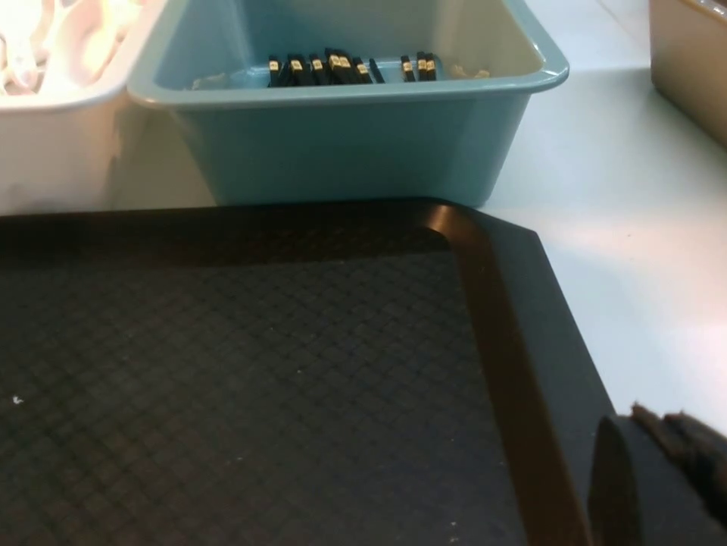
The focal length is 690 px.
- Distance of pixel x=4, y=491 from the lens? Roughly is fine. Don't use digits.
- Two hundred sixty-eight millimetres.
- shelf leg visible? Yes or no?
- No.
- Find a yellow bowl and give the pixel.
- Can't see any yellow bowl.
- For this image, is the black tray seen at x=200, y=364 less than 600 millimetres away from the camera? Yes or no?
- Yes.
